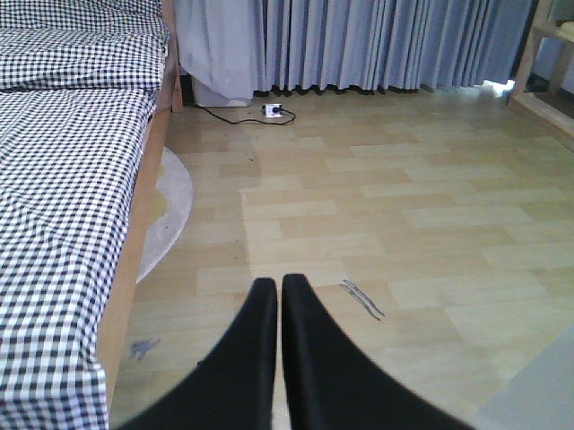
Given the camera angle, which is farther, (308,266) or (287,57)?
(287,57)

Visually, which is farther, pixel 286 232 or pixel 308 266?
pixel 286 232

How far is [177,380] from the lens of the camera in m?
1.144

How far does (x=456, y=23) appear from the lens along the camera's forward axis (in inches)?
108.79

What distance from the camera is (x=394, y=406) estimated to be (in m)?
0.063

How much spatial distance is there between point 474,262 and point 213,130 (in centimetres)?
147.9

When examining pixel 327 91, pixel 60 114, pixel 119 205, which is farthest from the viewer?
pixel 327 91

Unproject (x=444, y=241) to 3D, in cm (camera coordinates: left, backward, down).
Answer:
(-62.4, -166.2, 16.8)

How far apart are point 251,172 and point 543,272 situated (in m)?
1.214

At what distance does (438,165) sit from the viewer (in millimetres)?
2156

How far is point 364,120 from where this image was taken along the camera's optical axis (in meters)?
2.590

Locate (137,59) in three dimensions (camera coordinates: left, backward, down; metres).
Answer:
(0.484, -1.559, -0.478)

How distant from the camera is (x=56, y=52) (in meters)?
1.505

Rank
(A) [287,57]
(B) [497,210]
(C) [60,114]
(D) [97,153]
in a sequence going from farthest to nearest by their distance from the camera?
(A) [287,57] > (B) [497,210] > (C) [60,114] > (D) [97,153]

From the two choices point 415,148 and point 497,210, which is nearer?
point 497,210

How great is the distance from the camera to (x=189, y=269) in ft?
4.912

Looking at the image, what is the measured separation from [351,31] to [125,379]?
7.602ft

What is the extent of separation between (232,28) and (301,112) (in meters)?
0.616

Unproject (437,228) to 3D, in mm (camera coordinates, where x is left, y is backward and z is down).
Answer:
(-621, -1727, 126)

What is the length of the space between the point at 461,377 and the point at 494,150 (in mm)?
1460

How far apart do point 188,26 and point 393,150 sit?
129.7 centimetres

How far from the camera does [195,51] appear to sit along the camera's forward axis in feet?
8.159

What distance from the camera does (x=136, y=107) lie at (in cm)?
138.8
